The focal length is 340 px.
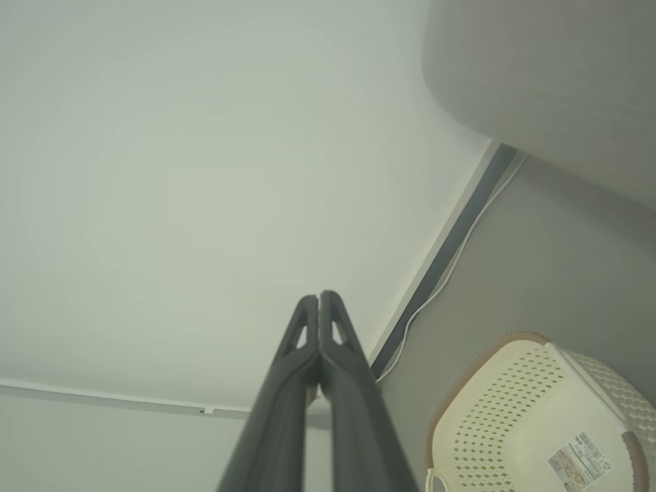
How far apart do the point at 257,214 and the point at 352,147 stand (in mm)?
235

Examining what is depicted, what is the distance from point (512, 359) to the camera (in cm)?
45.2

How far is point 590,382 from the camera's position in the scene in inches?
14.16

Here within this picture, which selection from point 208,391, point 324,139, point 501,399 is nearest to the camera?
point 501,399

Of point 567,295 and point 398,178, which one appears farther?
point 398,178

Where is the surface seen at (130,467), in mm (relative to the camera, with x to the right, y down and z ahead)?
(-498, 556, 779)

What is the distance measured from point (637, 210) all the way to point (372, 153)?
1.406 ft

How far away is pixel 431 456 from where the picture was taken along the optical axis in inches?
20.22

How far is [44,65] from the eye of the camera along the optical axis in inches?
20.93

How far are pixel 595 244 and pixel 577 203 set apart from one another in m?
0.084

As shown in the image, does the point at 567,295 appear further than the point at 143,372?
No

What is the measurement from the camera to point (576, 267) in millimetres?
534

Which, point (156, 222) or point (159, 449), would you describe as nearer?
point (156, 222)

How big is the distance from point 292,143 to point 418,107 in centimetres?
25.2

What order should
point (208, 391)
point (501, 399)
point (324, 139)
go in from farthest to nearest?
point (208, 391) > point (324, 139) > point (501, 399)

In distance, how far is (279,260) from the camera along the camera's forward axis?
2.518ft

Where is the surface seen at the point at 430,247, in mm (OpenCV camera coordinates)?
(245, 3, 819)

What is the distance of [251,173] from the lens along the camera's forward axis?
2.196 ft

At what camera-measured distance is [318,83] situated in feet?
2.031

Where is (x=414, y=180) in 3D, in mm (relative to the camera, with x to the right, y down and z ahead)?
(183, -138, 739)

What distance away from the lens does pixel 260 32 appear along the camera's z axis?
0.568 m

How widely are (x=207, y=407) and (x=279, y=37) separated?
93.6 centimetres

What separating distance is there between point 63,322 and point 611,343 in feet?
3.444
